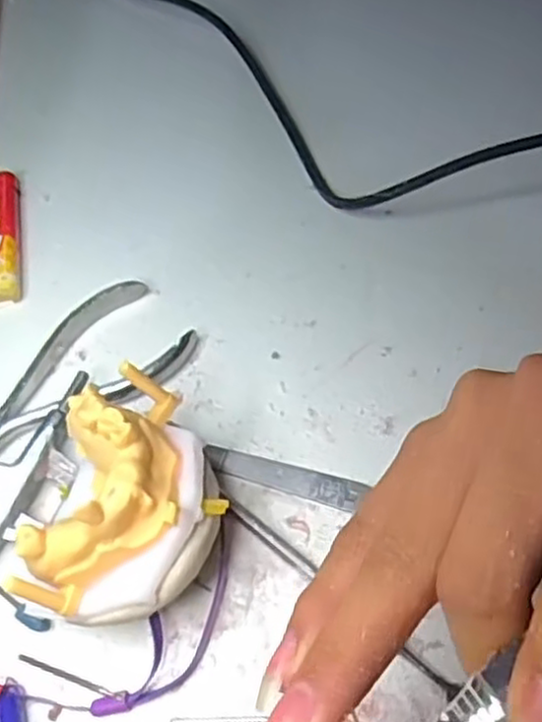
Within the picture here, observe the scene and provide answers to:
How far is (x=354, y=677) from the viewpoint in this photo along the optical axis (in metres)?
0.147

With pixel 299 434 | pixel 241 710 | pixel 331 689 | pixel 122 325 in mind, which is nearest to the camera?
pixel 331 689

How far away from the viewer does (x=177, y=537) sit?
0.746 ft

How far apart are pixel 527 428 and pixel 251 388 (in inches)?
6.76

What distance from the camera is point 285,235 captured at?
14.11 inches

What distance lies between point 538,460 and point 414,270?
20.1cm

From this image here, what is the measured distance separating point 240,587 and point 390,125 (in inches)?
26.31

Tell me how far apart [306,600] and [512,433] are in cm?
6.1

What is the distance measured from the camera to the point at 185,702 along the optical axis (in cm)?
24.5

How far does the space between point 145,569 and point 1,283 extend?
174mm

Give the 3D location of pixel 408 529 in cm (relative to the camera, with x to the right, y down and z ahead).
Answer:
(3.1, 3.8, 16.1)

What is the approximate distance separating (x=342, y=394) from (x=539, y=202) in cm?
14.8

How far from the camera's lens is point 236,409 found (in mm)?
307

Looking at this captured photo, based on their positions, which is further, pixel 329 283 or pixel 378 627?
pixel 329 283

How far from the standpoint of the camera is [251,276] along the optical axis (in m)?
0.346

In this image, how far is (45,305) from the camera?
348 mm

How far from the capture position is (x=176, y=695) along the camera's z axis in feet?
0.808

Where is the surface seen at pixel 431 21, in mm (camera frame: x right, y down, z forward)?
(154, -325, 711)

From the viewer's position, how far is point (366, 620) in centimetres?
15.2

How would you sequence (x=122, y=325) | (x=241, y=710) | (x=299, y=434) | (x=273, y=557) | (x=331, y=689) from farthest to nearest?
(x=122, y=325) → (x=299, y=434) → (x=273, y=557) → (x=241, y=710) → (x=331, y=689)

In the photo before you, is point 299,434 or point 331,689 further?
point 299,434

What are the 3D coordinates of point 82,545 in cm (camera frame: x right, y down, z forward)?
(-5.7, 5.6, 22.4)
